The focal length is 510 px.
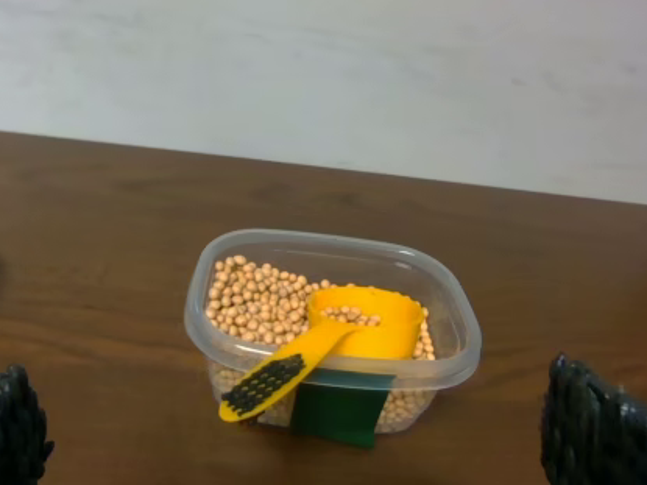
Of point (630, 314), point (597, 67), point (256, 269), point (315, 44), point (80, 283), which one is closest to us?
point (256, 269)

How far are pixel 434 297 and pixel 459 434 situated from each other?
3.27 inches

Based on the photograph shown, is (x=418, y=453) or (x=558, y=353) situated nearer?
(x=418, y=453)

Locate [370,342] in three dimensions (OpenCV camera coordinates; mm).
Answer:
(24, 52, 267)

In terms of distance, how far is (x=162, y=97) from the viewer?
561mm

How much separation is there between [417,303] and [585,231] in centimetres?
37.0

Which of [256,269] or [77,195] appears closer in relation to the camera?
[256,269]

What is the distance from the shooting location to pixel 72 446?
0.839ft

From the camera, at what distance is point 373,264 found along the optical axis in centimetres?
34.0

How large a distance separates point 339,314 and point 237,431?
0.291 ft

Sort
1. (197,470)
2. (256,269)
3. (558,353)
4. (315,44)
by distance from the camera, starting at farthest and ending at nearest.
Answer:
1. (315,44)
2. (558,353)
3. (256,269)
4. (197,470)

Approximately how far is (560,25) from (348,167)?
0.28 meters

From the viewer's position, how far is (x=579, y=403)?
0.280ft

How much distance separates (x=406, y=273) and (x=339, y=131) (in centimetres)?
30.7

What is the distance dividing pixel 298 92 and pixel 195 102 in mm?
118

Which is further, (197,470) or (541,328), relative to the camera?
(541,328)

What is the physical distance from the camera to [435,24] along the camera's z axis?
553 millimetres

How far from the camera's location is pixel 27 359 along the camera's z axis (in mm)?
296

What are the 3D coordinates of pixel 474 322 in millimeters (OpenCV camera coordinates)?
(82, 44, 285)

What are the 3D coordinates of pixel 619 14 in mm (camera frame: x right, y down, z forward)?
(319, -247, 569)

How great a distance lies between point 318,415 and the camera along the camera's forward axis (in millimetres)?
274

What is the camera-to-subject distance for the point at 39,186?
1.568 ft

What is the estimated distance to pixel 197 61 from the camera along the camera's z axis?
0.55 meters
